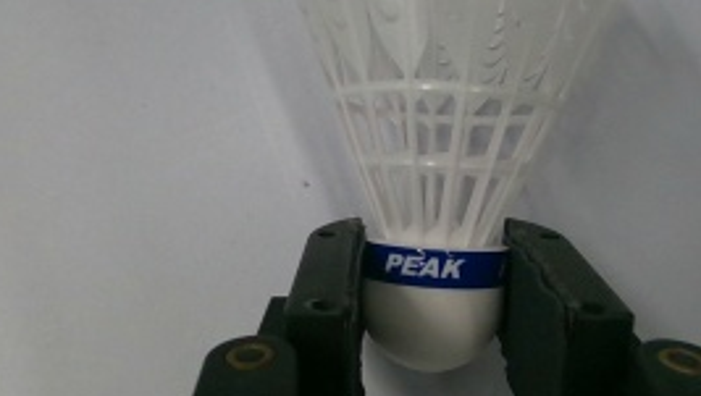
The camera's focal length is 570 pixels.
Question: depth from camera for the spot at pixel 639,87
(A) 12 cm
(B) 7 cm
(C) 4 cm
Answer: A

Question: How far away does the spot at pixel 53,38 sit from the point where this was shot?
(A) 7 cm
(B) 15 cm
(C) 10 cm
Answer: B

Question: Along the viewing direction, how far away is the spot at pixel 19,239?
(A) 119 cm
(B) 27 cm
(C) 13 cm
(D) 57 cm
Answer: C

Question: What's the z-distance of the spot at pixel 282,53 from the camera?
(A) 13 cm
(B) 9 cm
Answer: A

Question: the depth at the spot at pixel 683,266?
(A) 33 cm
(B) 19 cm
(C) 11 cm
(D) 58 cm
Answer: C

Question: what is distance of the spot at pixel 90,27 to the camera
(A) 14 cm
(B) 10 cm
Answer: A

